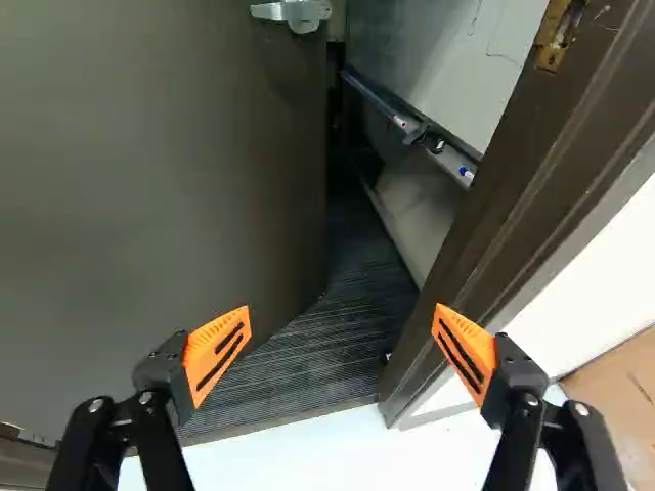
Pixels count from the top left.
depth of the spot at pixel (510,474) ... 8 centimetres
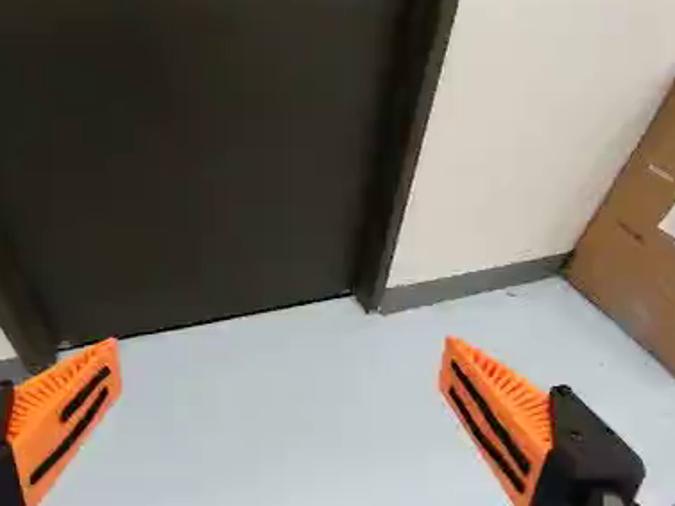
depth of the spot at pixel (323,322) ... 126 centimetres
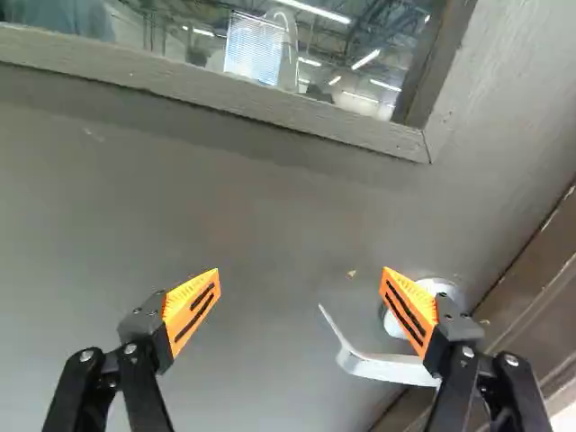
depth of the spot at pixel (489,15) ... 12 centimetres
